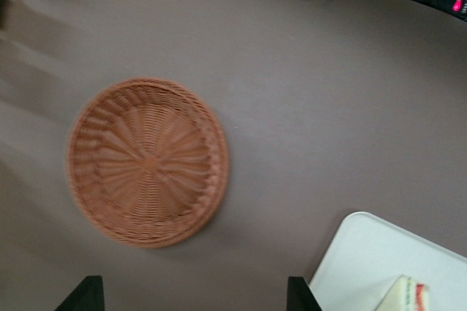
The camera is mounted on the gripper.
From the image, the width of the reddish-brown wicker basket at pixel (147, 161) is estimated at 292mm.
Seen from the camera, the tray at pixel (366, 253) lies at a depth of 560mm.
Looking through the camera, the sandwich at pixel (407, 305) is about 547mm away.
